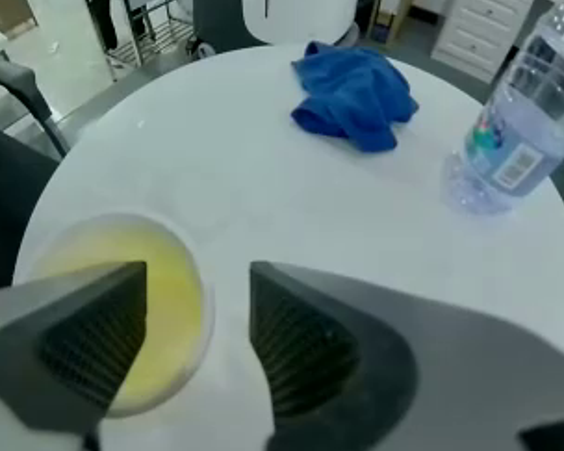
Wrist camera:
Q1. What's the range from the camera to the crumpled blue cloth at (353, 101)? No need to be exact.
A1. 22 centimetres

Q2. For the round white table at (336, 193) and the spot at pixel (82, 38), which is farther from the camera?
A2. The spot at pixel (82, 38)

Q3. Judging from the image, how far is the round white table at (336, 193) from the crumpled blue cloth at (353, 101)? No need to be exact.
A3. 8 centimetres

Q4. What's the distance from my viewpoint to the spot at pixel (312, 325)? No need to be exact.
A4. 9 centimetres

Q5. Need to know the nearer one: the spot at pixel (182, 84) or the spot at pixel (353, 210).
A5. The spot at pixel (353, 210)

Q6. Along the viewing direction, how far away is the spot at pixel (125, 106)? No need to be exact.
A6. 24 centimetres

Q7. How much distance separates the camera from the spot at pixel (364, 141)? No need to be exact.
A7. 23 centimetres

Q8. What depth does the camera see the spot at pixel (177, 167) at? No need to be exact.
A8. 21 centimetres

